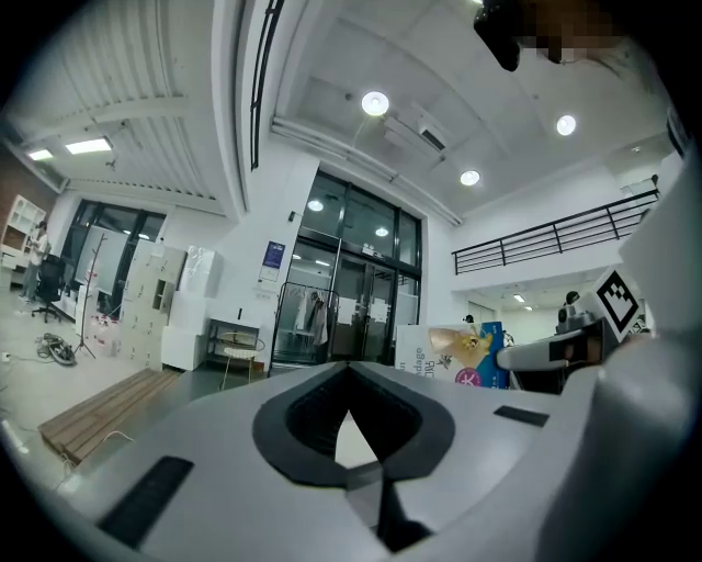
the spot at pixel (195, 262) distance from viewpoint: 178 cm
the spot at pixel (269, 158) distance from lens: 272 cm
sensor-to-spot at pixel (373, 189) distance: 389 cm
